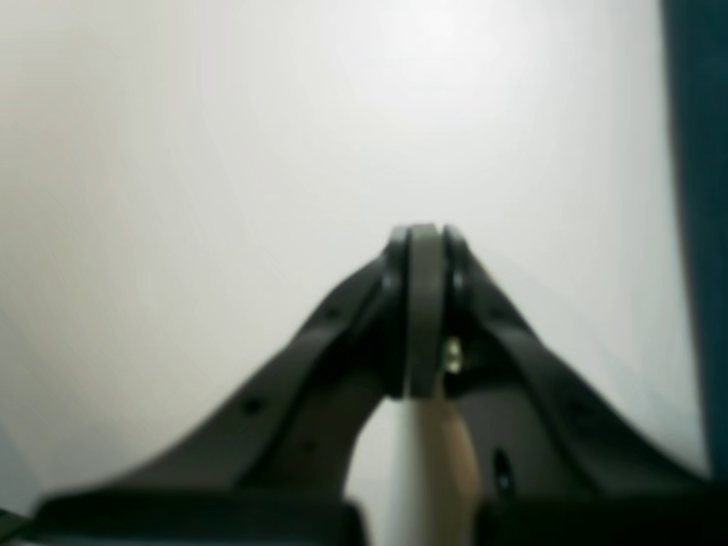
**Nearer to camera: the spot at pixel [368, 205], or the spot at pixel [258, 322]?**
the spot at pixel [368, 205]

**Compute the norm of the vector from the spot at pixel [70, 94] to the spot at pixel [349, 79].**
roughly 10.9 cm

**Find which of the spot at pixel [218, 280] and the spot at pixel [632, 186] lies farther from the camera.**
the spot at pixel [218, 280]

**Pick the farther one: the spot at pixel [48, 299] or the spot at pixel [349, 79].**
the spot at pixel [48, 299]

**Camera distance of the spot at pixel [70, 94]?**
roughly 15.9 cm

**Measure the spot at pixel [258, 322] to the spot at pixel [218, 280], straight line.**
roughly 1.9 cm

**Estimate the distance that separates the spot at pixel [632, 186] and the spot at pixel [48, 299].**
roughly 20.8 cm

